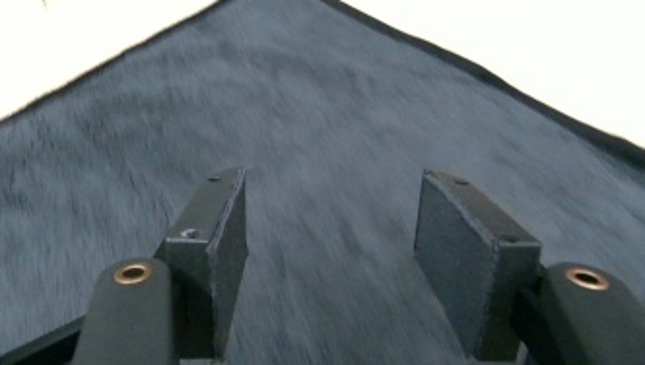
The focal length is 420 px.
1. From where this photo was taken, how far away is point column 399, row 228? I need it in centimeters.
19 centimetres.
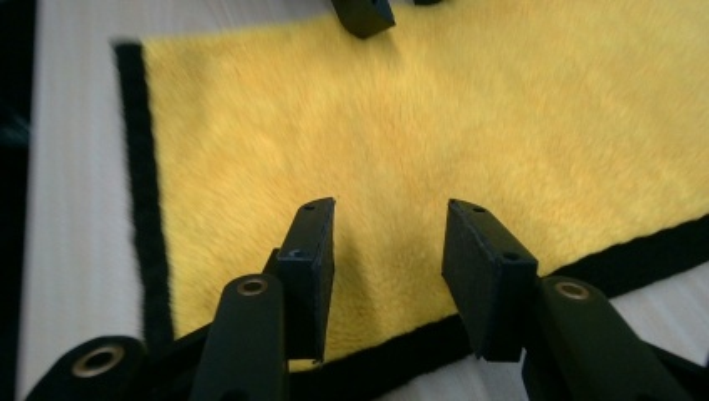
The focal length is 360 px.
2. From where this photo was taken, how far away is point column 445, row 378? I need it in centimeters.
11 centimetres.
